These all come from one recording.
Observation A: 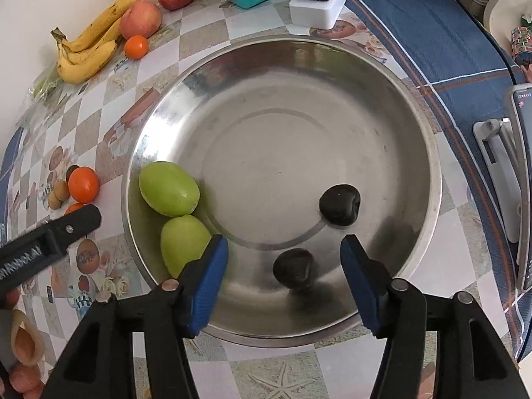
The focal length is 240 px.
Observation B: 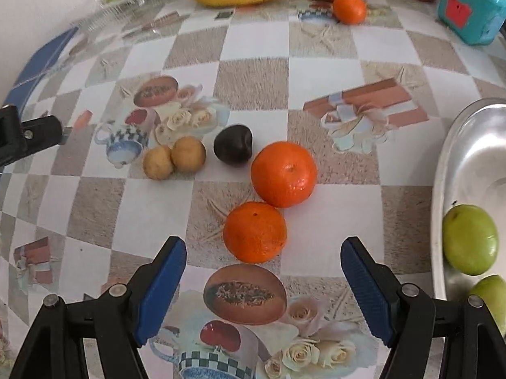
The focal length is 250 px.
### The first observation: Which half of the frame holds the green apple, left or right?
left

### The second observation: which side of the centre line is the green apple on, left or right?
right

